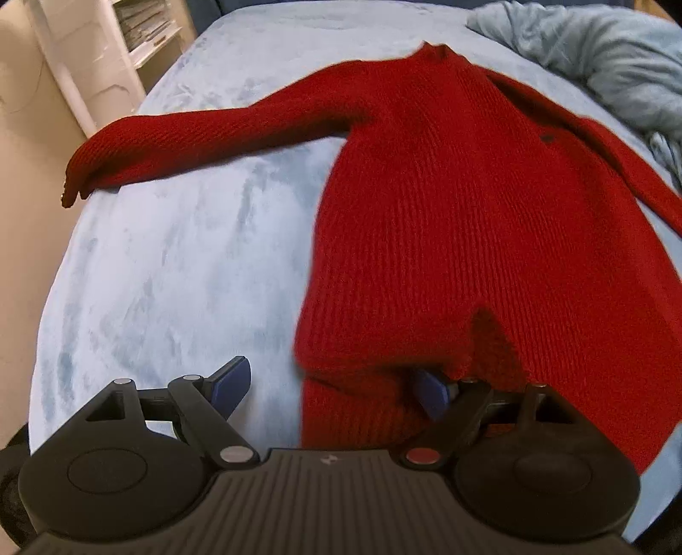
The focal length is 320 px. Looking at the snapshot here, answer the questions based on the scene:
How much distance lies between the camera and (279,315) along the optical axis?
8.70 inches

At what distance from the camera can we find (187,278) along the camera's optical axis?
236 millimetres

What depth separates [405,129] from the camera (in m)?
0.279

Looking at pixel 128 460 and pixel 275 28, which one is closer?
pixel 128 460

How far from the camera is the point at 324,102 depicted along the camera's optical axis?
29.4cm

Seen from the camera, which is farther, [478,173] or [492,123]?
[492,123]

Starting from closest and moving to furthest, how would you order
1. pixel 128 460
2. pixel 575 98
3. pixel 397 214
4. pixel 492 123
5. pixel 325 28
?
pixel 128 460 < pixel 397 214 < pixel 492 123 < pixel 575 98 < pixel 325 28

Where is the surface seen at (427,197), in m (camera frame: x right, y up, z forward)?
(0.074, 0.070, 0.234)

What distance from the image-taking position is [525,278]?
199mm

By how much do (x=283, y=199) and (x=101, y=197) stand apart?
0.812ft

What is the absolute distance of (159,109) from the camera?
1.294 feet

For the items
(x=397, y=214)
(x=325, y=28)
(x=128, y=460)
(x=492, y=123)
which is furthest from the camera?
(x=325, y=28)

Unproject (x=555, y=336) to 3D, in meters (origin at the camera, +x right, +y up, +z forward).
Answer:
(0.152, -0.034, 0.177)

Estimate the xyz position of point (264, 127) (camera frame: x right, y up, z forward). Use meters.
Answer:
(-0.070, 0.162, 0.289)

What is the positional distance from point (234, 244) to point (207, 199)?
68 millimetres

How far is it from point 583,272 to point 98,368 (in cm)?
40.4

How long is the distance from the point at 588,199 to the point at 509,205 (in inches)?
5.06

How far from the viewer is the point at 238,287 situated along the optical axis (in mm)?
233

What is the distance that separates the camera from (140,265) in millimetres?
244

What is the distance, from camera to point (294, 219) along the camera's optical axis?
267 mm

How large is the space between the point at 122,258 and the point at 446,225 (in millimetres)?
284

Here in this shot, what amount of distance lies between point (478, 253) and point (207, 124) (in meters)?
0.283

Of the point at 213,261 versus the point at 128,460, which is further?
the point at 213,261
